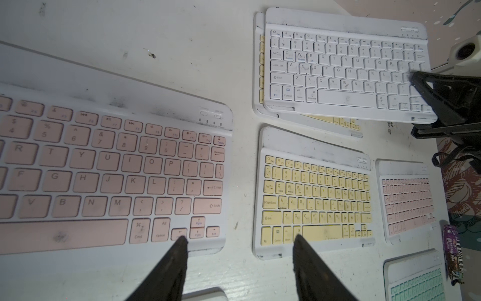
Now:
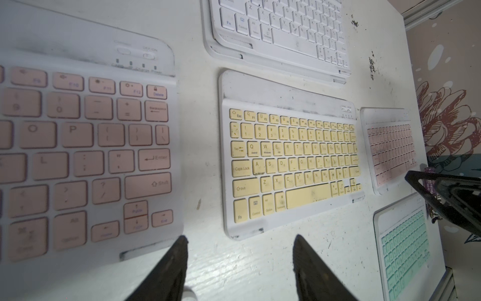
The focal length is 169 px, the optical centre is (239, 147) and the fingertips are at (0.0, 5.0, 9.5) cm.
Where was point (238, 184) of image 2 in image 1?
[266, 215]
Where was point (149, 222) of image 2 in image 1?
[205, 233]
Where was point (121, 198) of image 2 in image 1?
[190, 213]
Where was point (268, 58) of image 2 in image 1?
[297, 116]
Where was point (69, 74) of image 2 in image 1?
[173, 128]
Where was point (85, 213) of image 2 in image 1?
[169, 219]
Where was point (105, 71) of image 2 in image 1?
[192, 126]
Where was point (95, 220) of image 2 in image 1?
[174, 225]
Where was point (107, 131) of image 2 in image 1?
[189, 166]
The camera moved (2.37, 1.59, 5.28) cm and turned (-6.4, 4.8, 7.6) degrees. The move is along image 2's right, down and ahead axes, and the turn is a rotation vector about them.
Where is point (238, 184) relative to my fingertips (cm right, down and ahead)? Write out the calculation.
Same point in image 1: (266, 215)
Lens distortion: small
With the camera's turn undone = (266, 215) rotated by (6.4, -4.8, -7.6) degrees = (258, 190)
Parallax in x = 258 - 238 = 20 px
Pixels from centre = 258 - 239 = 19 px
Depth = (focal length × move right - pixels from centre × move ahead) / parallax = (169 × 2.37 - 19 × 5.28) / 20 = (400.53 - 100.32) / 20 = 300.21 / 20 = 15.0 cm
Right of the camera ≈ -0.1 cm
Down from the camera ≈ 3.1 cm
Offset = (right, down, depth) - fingertips = (-0.1, 3.1, 15.0) - (0.0, 5.0, 9.5) = (-0.1, -1.9, 5.5) cm
Between the fingers? no
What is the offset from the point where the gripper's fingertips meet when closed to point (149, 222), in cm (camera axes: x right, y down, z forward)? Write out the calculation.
Same point in image 1: (205, 233)
Lens distortion: small
With the camera's turn undone = (205, 233) rotated by (6.4, -4.8, -7.6) degrees = (202, 216)
Parallax in x = 202 - 149 = 53 px
Pixels from centre = 202 - 239 = -37 px
Depth = (focal length × move right - pixels from centre × move ahead) / parallax = (169 × 2.37 - (-37) × 5.28) / 53 = (400.53 - (-195.36)) / 53 = 595.89 / 53 = 11.2 cm
Right of the camera ≈ -6.0 cm
Down from the camera ≈ 4.6 cm
Offset = (right, down, depth) - fingertips = (-6.0, 4.6, 11.2) - (0.0, 5.0, 9.5) = (-6.0, -0.4, 1.7) cm
Between the fingers? no
